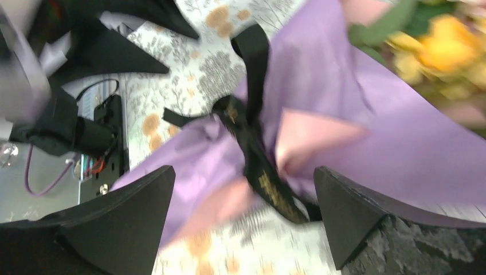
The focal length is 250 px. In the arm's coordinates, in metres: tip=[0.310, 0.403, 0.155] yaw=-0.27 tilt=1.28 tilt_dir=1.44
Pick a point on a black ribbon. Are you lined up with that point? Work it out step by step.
Black ribbon: at (238, 116)
Spot straight below the gripper: (286, 191)
Offset right in the image ≈ -0.037 m
Offset up in the image ≈ 0.073 m
Image right, in the arm's axes = (cos(yaw), sin(yaw)) = (cos(-0.27), sin(-0.27)) = (0.964, -0.267)
Image up, in the arm's axes = (-sin(yaw), cos(yaw)) = (0.267, 0.964)
Move = offset right * image right + offset up * image up = -0.037 * (0.964, -0.267) + 0.073 * (0.267, 0.964) = (-0.016, 0.080) m
New position = tip + move = (0.310, 0.403) + (-0.016, 0.080) = (0.294, 0.483) m
Length of the move = sqrt((-0.016)^2 + 0.080^2) = 0.082 m
Lined up (within 0.02 m)? 0.082 >= 0.02, so no
